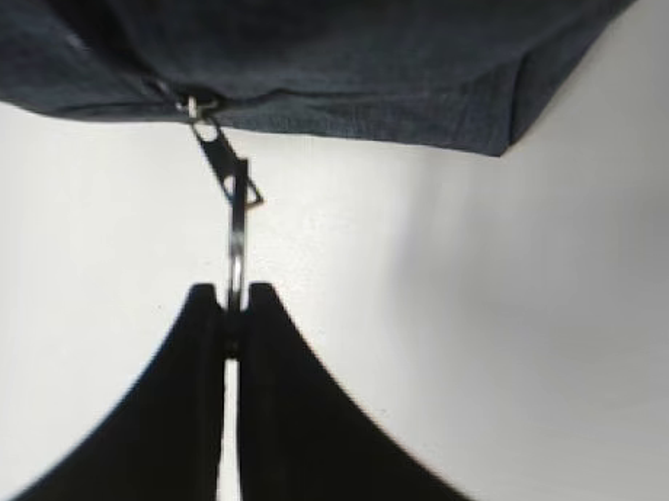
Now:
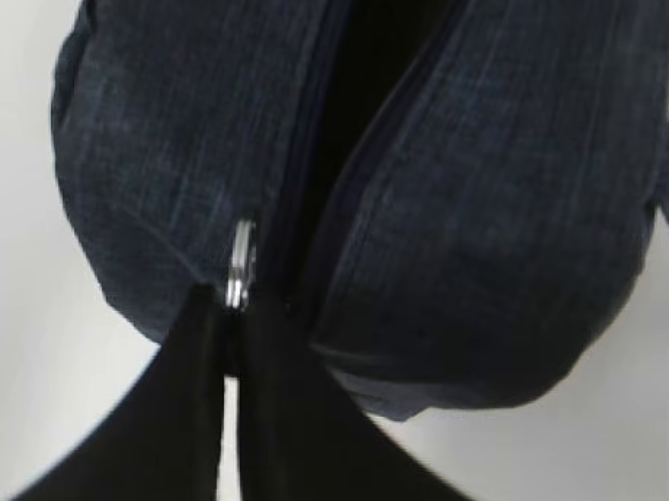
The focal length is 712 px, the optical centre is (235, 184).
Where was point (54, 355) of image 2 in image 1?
out of view
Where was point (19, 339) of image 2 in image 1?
out of view
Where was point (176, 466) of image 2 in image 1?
on the gripper
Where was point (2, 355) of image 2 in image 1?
out of view
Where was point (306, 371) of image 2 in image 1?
on the gripper
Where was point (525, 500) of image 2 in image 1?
out of view
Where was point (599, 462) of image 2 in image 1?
out of view
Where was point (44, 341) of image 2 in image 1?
out of view
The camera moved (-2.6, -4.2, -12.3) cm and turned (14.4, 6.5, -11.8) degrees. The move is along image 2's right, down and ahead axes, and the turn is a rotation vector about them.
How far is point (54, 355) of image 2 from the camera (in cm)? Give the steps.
Match in image 1: out of view, so can't triangulate
Depth ≈ 34.6 cm
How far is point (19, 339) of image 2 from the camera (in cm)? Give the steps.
Match in image 1: out of view, so can't triangulate
Depth ≈ 35.2 cm
